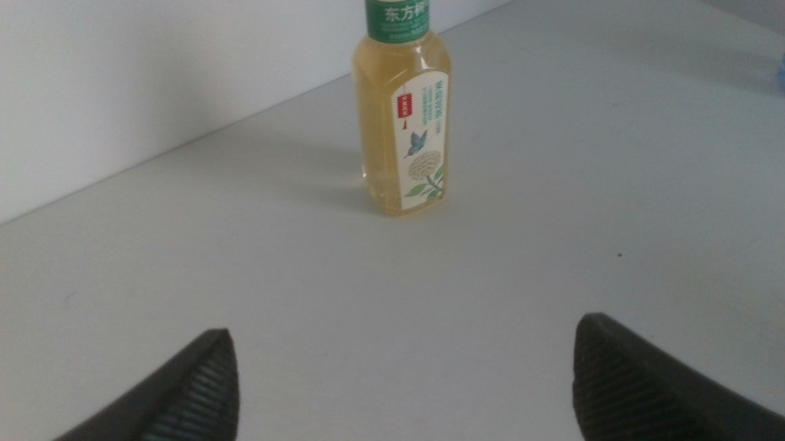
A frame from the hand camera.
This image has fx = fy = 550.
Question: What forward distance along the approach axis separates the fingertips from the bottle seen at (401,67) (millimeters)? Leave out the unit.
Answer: 265

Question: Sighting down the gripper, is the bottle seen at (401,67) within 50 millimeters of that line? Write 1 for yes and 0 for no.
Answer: 1

